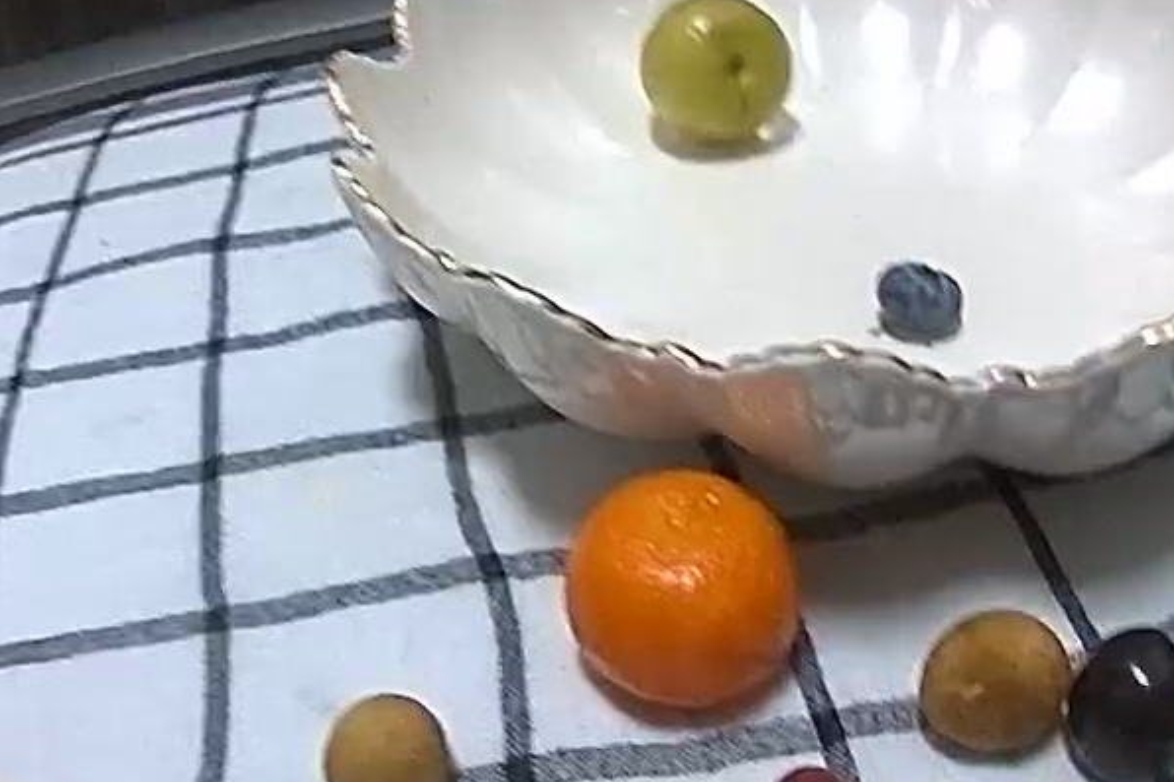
Suppose the planner flips the frame vertically. Which side, left or right, holds the checked cloth located at (253, 367)? -> left
If air were blown at the checked cloth located at (253, 367) from the photo's middle outward, which way would the checked cloth located at (253, 367) be pushed, left or right? -> left
